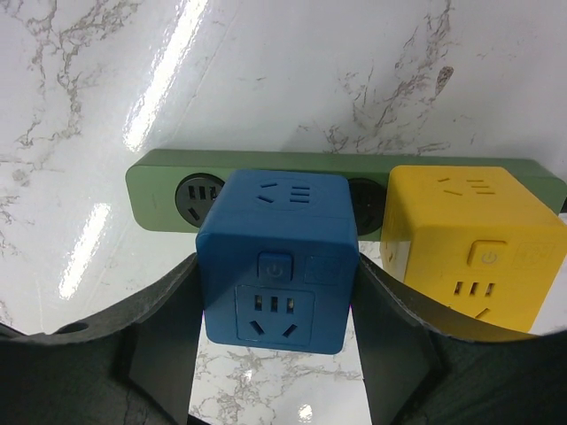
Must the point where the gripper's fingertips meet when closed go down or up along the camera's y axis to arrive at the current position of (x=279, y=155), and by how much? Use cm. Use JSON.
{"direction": "up", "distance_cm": 5.7}

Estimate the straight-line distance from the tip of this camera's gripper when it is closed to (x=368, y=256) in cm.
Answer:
11.8

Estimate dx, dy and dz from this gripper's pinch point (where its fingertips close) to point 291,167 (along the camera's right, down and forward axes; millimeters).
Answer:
(8, -47, 49)

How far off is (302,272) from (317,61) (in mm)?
124

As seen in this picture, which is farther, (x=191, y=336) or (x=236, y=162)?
(x=236, y=162)

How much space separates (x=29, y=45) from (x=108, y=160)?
77 mm

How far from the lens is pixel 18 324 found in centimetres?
32.2

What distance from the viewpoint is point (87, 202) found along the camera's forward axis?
25.0 centimetres

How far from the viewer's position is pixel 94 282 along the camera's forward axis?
287 millimetres

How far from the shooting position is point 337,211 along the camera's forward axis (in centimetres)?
14.0

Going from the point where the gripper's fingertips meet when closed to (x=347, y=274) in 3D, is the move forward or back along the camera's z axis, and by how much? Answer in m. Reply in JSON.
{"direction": "back", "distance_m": 0.023}

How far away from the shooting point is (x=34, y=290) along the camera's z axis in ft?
0.98

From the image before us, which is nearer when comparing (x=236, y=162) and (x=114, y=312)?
(x=114, y=312)

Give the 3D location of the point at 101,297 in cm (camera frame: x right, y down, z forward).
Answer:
(-15.5, 7.3, 29.5)

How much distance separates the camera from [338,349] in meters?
0.14

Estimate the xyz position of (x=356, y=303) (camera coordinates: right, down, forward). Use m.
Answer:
(0.028, 0.034, 0.132)

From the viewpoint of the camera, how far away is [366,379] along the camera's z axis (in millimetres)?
120

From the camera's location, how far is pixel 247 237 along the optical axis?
12.3 cm

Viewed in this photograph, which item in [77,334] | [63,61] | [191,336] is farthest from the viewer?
[63,61]

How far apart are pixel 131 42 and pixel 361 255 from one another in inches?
6.86

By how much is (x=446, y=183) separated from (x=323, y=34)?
10.2cm

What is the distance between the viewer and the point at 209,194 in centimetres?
20.3

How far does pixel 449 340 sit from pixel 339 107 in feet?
0.54

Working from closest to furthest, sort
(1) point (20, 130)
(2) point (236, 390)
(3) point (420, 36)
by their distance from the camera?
1. (3) point (420, 36)
2. (1) point (20, 130)
3. (2) point (236, 390)

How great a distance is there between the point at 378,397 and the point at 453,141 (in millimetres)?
159

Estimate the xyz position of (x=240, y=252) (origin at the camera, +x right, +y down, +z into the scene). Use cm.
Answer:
(-1.5, 1.4, 12.6)

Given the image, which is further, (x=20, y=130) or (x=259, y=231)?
(x=20, y=130)
